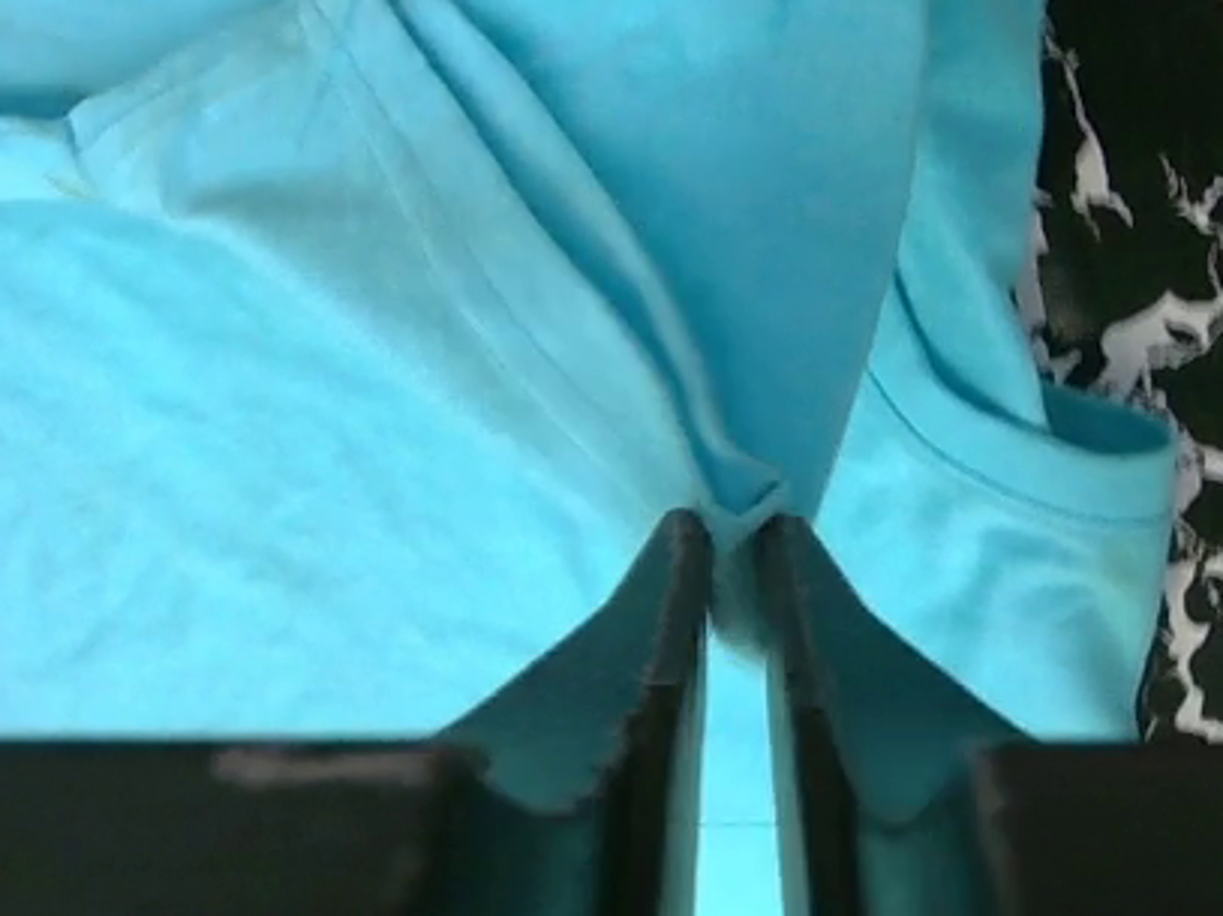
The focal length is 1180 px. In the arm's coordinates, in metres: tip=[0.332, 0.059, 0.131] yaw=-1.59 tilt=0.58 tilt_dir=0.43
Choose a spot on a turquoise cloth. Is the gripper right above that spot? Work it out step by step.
Turquoise cloth: pixel (452, 139)
Going straight down, the gripper lands at: (810, 414)
Offset right in the image: about -0.077 m
Offset up in the image: about 0.037 m
Image right, in the arm's axes = (cos(yaw), sin(yaw)) = (cos(-1.59), sin(-1.59)) = (-0.019, -1.000)
Image up, in the arm's axes = (-sin(yaw), cos(yaw)) = (1.000, -0.019)
Move = offset right * image right + offset up * image up = -0.077 * (-0.019, -1.000) + 0.037 * (1.000, -0.019) = (0.038, 0.076) m
Goal = tip + move = (0.332, 0.059) + (0.038, 0.076) = (0.370, 0.135) m
Length of the move = sqrt(0.038^2 + 0.076^2) = 0.085 m
Lined up (within 0.02 m)? 0.085 >= 0.02, so no
